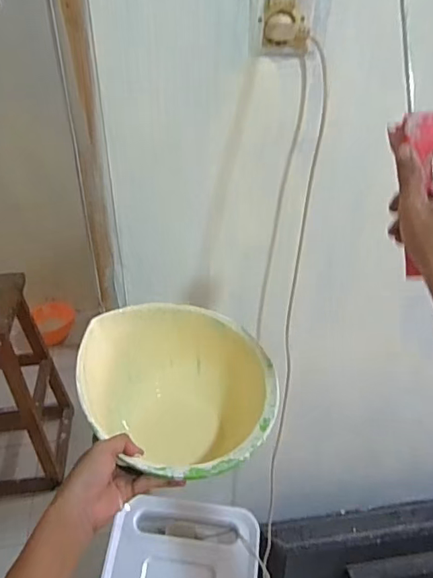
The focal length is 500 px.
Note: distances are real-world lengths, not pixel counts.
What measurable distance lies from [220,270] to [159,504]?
47.8cm

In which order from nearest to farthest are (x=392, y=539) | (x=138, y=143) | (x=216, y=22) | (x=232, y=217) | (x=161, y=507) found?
(x=216, y=22) → (x=138, y=143) → (x=232, y=217) → (x=161, y=507) → (x=392, y=539)

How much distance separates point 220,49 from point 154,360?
0.410 meters

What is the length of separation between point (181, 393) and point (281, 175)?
1.174ft

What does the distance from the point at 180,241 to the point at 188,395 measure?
0.242 m

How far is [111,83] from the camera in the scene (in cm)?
64.7

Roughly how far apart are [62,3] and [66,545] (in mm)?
581

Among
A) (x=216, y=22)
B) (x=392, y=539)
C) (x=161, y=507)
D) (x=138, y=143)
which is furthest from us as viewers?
(x=392, y=539)

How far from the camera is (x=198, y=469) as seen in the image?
1.697 feet

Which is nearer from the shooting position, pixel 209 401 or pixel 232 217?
pixel 209 401

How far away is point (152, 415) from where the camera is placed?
0.695 m

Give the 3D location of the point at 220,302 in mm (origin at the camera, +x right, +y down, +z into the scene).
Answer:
(4, 24, 872)

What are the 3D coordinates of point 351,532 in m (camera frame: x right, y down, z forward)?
(0.323, 0.589, 1.227)

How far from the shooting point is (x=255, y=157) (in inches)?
29.44

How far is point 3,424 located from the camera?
148.5 cm

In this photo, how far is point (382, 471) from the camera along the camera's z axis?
124.6cm

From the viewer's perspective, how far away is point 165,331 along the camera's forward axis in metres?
0.681

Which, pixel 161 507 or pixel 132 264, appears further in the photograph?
pixel 161 507

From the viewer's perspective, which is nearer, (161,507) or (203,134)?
(203,134)

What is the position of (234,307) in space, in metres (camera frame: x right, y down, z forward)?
(0.029, 0.034, 0.887)

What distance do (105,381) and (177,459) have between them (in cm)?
16.5

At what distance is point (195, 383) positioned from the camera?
2.337 feet

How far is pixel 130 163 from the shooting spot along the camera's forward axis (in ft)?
2.320
